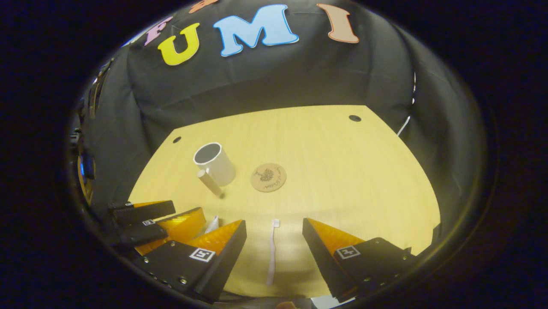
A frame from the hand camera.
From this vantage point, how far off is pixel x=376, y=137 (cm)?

about 38.5 centimetres

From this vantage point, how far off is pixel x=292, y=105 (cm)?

about 61.2 centimetres

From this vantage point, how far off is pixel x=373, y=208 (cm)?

about 22.8 centimetres

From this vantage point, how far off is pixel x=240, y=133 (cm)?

about 51.7 centimetres

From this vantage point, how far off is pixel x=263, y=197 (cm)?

about 30.1 centimetres

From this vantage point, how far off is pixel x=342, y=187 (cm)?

about 28.7 centimetres

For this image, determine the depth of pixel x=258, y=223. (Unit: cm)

about 25.3 centimetres

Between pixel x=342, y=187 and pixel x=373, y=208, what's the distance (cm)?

about 9.7 centimetres

